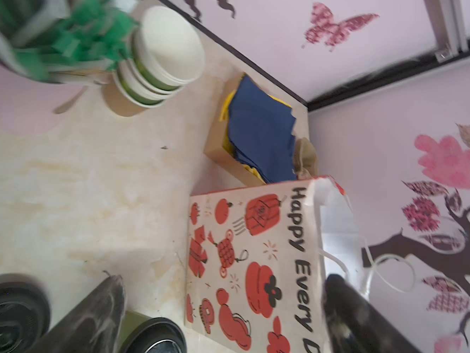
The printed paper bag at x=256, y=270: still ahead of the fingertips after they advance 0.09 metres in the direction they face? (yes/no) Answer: Yes.
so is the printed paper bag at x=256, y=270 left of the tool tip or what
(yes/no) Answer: No.
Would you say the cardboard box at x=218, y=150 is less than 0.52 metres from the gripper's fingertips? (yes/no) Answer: Yes.
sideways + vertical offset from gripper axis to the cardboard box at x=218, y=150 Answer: 0.001 metres to the right / 0.116 metres down.
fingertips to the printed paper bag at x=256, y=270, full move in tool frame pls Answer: 0.046 metres to the right / 0.162 metres down / 0.140 metres forward.
